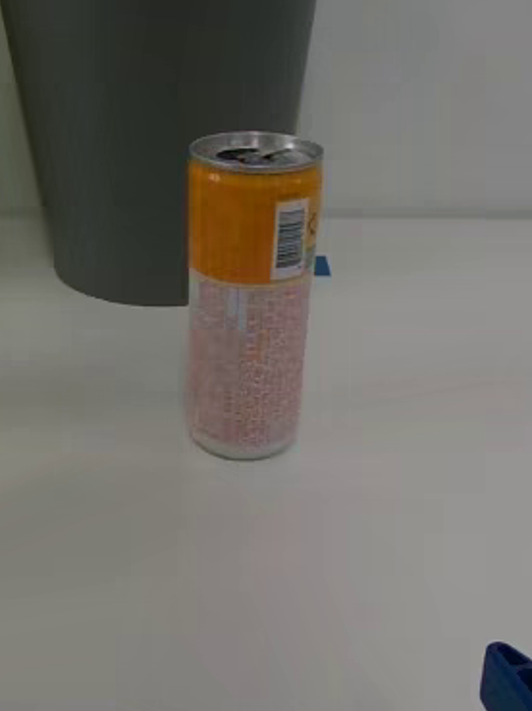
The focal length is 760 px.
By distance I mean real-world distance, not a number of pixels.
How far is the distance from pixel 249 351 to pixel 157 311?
0.179 meters

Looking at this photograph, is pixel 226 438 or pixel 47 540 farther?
pixel 226 438

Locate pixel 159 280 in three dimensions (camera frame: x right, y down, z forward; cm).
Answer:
(-6.7, -4.6, 47.8)

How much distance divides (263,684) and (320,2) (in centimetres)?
49.1

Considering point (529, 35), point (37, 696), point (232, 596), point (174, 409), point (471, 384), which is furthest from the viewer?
point (529, 35)

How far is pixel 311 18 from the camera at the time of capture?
0.457 m

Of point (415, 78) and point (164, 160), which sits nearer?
point (164, 160)

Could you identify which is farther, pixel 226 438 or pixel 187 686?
pixel 226 438

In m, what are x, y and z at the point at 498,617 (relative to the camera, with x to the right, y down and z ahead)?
(0.085, 0.096, 0.272)

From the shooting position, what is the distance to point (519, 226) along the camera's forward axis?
0.652 meters

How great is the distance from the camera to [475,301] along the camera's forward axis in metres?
0.516

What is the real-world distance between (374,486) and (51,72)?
282mm

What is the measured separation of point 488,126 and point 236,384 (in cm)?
40.7

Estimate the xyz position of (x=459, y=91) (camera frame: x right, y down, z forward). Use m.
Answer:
(0.146, -0.198, 0.616)

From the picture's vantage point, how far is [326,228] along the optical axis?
2.060 feet

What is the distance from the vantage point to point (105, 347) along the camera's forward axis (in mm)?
434

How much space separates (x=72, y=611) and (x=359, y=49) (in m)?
0.478

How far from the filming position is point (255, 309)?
0.306 m

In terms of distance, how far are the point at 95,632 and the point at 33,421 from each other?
142 millimetres

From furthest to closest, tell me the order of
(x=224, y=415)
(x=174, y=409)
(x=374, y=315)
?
(x=374, y=315) → (x=174, y=409) → (x=224, y=415)

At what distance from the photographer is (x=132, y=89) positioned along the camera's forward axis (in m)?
0.416

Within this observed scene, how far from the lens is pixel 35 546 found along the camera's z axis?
0.942 ft

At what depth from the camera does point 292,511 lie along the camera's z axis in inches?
12.48
